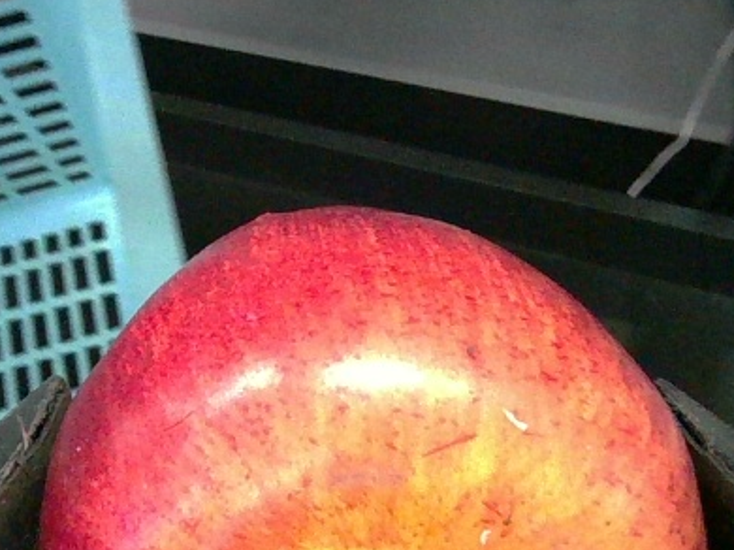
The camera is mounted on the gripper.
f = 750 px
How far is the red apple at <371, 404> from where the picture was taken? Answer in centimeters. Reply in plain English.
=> Close to 7 centimetres.
